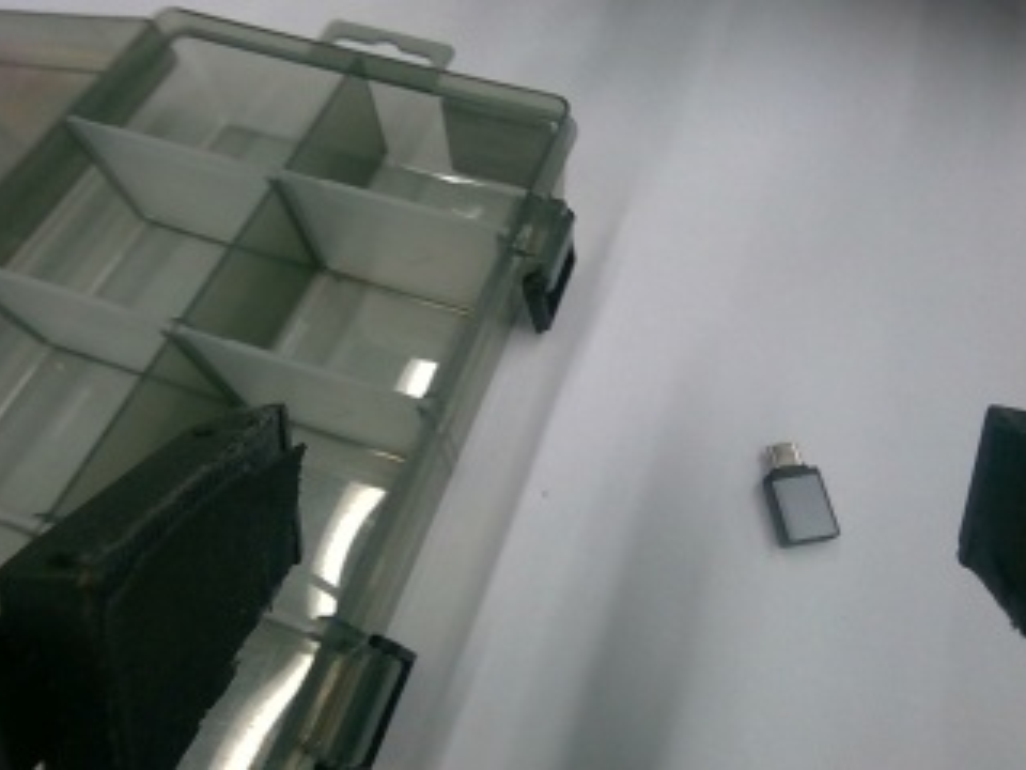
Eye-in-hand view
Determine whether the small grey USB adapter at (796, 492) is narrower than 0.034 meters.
Yep
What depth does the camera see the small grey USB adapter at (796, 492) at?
17.4 centimeters
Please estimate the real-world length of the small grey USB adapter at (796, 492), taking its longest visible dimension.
2.5 centimeters
